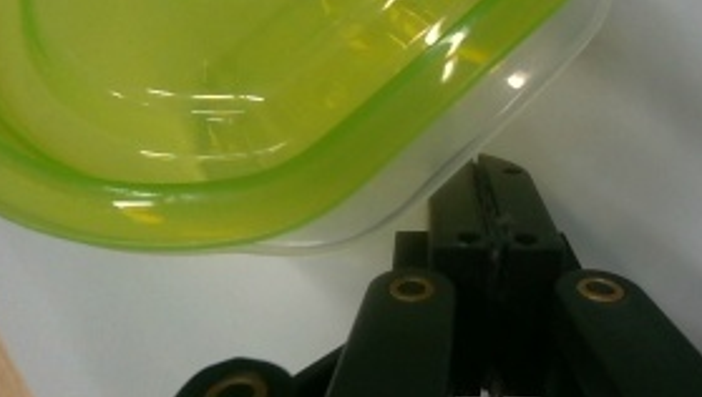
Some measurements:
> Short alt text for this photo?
Black gripper beside a green-lidded clear container
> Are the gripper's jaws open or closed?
Closed, or nearly so
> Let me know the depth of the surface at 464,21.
12.1 cm
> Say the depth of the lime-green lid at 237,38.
14.4 cm
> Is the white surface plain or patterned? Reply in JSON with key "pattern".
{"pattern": "plain"}
